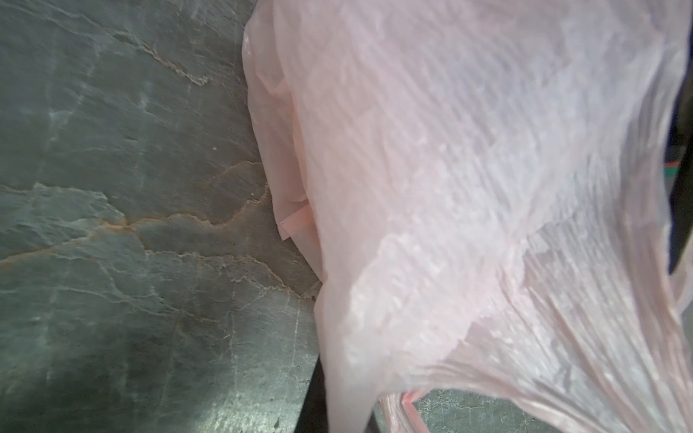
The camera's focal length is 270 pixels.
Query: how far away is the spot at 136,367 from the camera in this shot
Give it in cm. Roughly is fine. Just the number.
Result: 10
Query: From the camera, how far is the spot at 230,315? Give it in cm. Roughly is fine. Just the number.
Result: 12
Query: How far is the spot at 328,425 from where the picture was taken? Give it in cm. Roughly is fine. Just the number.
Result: 7
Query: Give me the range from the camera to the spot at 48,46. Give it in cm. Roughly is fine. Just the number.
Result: 9
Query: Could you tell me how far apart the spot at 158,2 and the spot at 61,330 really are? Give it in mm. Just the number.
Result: 126
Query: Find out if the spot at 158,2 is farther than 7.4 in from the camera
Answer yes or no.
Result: no
